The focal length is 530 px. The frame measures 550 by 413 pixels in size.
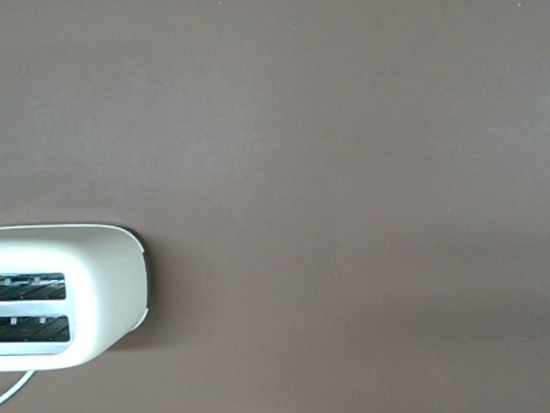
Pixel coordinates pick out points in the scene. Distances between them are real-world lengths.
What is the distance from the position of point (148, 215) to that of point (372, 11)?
1.182 ft

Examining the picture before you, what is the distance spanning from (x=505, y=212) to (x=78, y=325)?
0.499m

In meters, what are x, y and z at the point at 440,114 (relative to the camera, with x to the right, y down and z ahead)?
(0.197, -0.108, 0.630)

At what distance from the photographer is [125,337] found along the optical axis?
665 mm

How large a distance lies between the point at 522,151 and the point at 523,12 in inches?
6.24

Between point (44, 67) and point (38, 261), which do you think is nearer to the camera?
point (38, 261)

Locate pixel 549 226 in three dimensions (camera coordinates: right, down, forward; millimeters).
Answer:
(334, 24, 627)

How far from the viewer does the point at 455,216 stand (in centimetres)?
63.3

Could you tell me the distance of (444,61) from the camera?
0.627 m

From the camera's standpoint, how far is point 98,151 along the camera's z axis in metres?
0.656

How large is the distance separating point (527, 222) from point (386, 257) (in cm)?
17.6

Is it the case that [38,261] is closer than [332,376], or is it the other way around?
[38,261]

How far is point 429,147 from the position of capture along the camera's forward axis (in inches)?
24.87

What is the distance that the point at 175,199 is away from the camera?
2.142ft

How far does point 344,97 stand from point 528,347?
0.385 meters

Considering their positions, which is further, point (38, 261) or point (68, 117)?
point (68, 117)

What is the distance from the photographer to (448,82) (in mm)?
627

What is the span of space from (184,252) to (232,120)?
0.172 metres

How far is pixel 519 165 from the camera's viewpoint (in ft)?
2.055

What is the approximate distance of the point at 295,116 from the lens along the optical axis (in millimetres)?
640

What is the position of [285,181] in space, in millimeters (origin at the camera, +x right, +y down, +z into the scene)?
(13, -29, 644)
